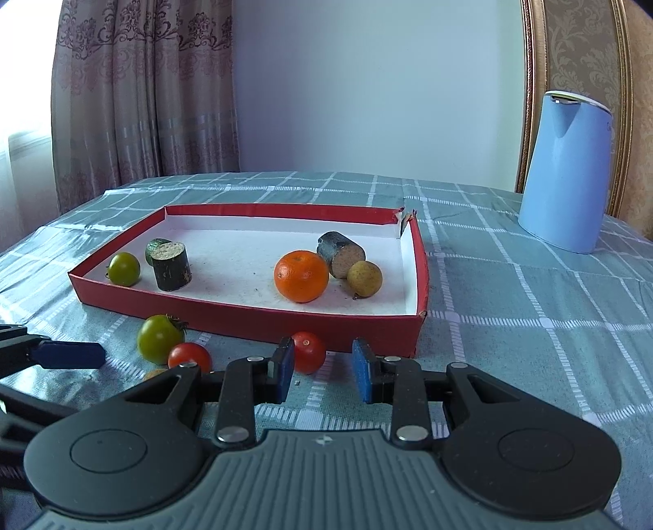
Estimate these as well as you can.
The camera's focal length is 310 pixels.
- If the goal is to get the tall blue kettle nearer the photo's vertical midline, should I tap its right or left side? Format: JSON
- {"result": "right"}
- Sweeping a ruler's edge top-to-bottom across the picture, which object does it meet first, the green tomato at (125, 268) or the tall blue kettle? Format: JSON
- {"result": "the tall blue kettle"}
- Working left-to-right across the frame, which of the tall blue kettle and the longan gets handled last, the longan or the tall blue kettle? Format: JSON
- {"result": "the tall blue kettle"}
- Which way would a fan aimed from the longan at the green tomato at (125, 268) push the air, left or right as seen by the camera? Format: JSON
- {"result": "left"}
